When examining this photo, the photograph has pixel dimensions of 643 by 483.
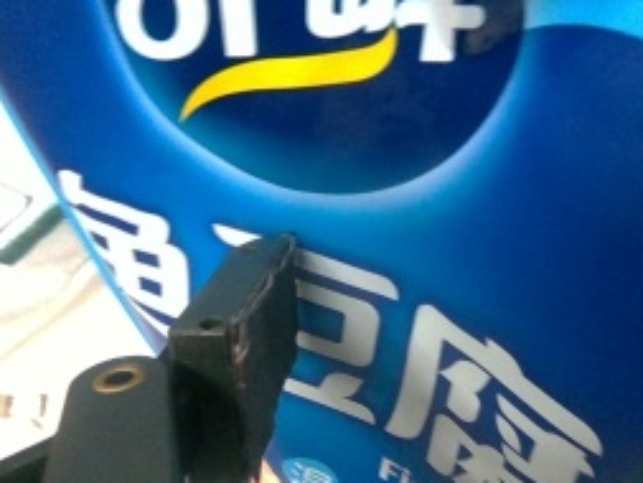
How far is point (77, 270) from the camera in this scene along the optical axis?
0.743 feet

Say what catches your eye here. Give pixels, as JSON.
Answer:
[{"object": "blue snack pouch", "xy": [613, 202]}]

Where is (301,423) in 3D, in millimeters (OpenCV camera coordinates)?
(-4, 41, 124)

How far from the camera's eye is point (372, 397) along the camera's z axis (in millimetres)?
105

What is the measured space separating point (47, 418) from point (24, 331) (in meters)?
0.037

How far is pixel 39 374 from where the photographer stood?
21.9cm

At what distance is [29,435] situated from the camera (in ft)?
0.672

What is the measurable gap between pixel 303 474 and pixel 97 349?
0.120m

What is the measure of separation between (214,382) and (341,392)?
3.1cm

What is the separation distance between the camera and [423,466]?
10.9cm

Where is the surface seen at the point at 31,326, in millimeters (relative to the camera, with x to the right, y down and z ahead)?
(-111, 33, 227)

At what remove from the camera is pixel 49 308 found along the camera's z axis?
227 mm

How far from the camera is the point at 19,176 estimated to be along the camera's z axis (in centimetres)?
38.9

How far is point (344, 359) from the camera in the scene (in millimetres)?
91
